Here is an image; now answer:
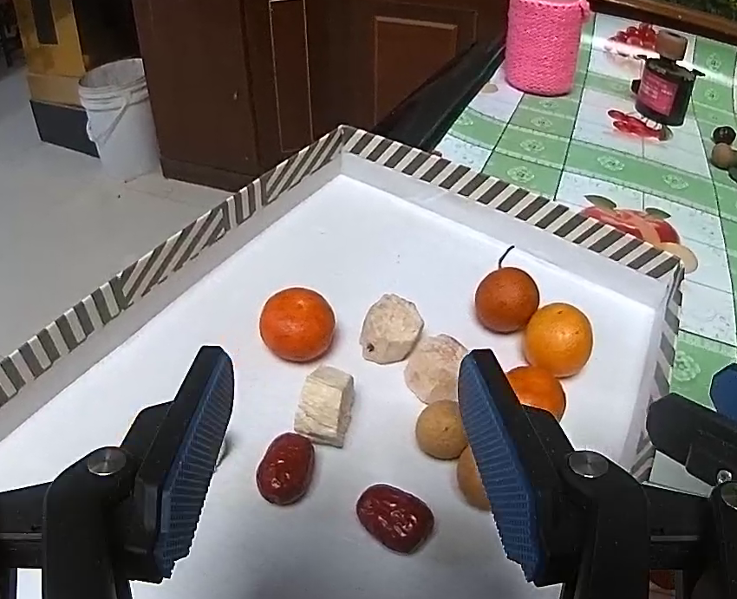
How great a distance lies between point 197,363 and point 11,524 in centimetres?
5.4

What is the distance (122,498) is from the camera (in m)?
0.073

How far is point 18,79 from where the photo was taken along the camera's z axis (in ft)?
8.763

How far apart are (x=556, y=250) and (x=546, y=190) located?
0.097 meters

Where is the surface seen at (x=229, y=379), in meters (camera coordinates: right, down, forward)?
(-0.031, 0.019, 0.118)

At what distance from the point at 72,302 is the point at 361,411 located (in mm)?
1367

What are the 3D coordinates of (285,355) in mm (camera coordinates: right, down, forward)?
(-36, 25, 229)

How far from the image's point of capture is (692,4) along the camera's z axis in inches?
39.49

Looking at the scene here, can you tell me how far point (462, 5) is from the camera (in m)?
1.200

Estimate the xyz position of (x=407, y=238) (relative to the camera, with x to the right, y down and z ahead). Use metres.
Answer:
(0.023, -0.035, 0.304)

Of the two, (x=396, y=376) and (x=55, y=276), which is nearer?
(x=396, y=376)

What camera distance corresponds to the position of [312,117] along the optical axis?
155.9 cm

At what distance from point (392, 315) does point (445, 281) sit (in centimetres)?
5.7

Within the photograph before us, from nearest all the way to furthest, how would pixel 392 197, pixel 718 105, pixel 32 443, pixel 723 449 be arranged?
1. pixel 723 449
2. pixel 32 443
3. pixel 392 197
4. pixel 718 105

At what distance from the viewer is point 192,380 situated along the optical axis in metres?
0.105

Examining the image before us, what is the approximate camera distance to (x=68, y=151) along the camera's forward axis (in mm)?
1926

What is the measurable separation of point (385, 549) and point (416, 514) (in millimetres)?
19

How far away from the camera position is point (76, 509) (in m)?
0.066

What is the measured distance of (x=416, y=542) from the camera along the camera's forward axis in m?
0.172

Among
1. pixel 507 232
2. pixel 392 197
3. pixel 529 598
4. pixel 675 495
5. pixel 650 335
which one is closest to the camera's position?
pixel 675 495

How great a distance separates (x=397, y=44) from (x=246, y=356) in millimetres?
1322

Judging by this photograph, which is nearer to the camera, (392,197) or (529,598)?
(529,598)

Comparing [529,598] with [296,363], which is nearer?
[529,598]
